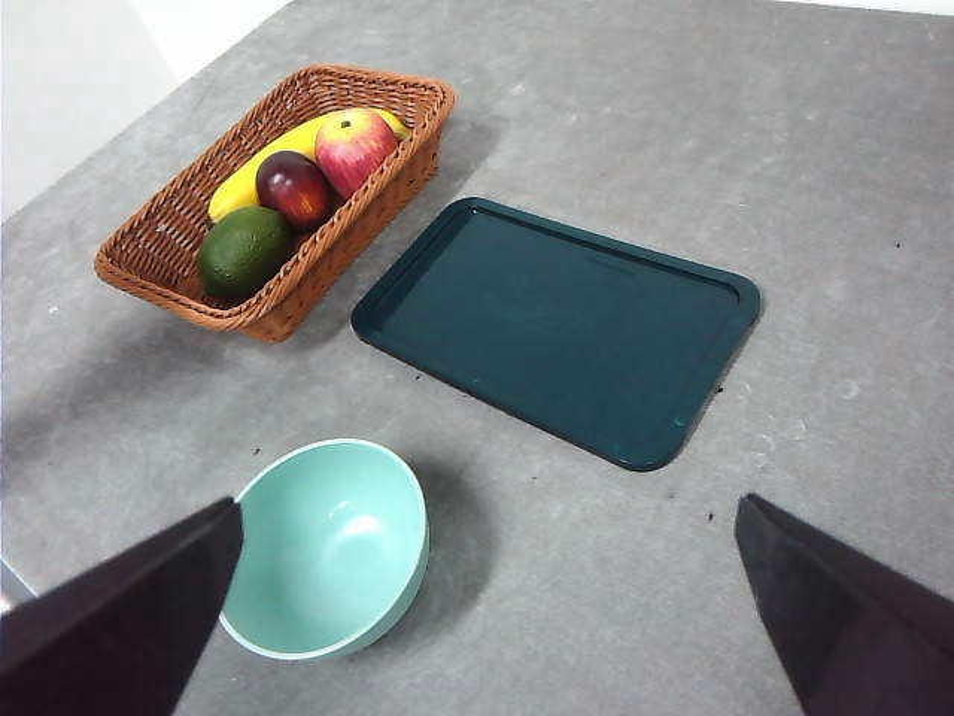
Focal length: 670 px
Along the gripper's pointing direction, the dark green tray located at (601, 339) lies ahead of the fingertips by 12.9 inches.
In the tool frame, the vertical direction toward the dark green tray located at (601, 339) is down.
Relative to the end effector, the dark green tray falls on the right.
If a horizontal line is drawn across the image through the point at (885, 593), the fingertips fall above it.
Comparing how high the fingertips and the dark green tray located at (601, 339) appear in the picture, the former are lower.
